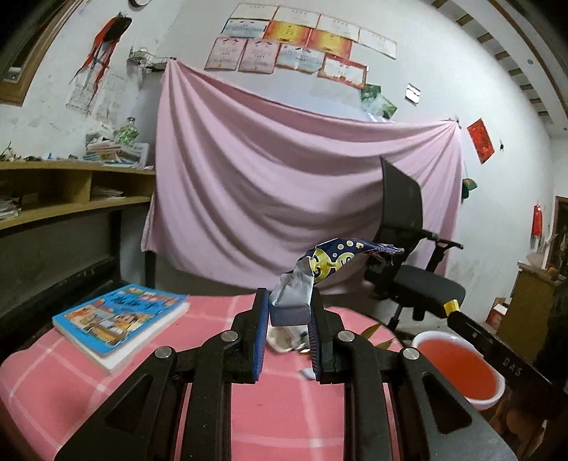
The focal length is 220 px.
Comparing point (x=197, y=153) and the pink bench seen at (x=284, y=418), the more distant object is point (x=197, y=153).
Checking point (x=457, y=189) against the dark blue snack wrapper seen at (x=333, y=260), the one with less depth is the dark blue snack wrapper seen at (x=333, y=260).
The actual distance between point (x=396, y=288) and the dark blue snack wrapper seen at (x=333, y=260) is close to 719 mm.
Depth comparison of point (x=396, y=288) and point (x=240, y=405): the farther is point (x=396, y=288).
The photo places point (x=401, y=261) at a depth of 699 mm.
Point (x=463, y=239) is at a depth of 1230 mm.
